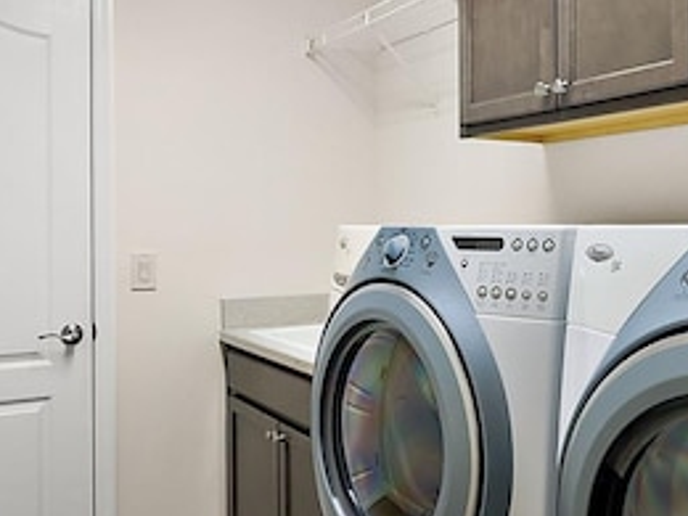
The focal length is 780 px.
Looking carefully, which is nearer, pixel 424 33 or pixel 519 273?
pixel 519 273

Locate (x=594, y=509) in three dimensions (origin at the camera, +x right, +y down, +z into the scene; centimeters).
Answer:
(36, 35, 111)

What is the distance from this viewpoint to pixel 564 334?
1.23 m

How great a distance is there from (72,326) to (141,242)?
35cm

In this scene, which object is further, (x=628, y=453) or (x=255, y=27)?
(x=255, y=27)

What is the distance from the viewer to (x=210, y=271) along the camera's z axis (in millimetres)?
2817

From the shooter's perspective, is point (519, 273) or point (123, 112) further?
point (123, 112)

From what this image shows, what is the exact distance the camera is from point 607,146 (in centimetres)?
208

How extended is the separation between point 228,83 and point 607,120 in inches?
57.4

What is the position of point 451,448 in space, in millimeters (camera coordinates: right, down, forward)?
(186, 324, 1346)

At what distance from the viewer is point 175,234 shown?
2.75 metres

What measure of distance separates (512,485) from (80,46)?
2005 mm

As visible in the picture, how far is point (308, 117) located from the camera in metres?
2.98

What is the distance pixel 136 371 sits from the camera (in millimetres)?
2701

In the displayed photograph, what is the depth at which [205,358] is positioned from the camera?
2.81 m

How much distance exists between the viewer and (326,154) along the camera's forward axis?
3.02 m

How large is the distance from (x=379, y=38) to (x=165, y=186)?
3.19ft

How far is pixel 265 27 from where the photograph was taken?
289cm

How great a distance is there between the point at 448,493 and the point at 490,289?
357 millimetres

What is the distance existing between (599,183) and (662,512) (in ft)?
4.00

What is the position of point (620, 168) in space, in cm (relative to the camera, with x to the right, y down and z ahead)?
(74, -24, 204)

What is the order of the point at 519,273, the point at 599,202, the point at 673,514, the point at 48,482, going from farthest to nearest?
the point at 48,482
the point at 599,202
the point at 519,273
the point at 673,514

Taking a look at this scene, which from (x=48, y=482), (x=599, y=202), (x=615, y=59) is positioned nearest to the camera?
(x=615, y=59)
